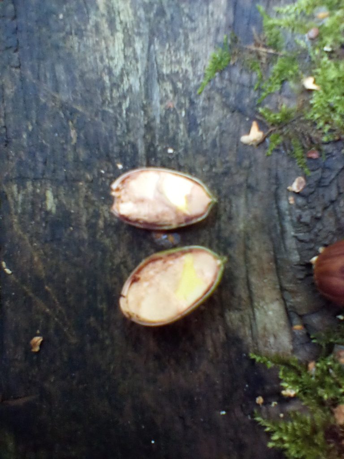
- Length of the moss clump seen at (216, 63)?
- I make the moss clump seen at (216, 63) about 0.6 inches.
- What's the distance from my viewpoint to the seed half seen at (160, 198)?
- It's 4.9 inches away.
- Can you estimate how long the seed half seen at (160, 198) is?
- Roughly 1.0 inches.
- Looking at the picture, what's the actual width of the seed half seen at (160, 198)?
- It measures about 0.6 inches.
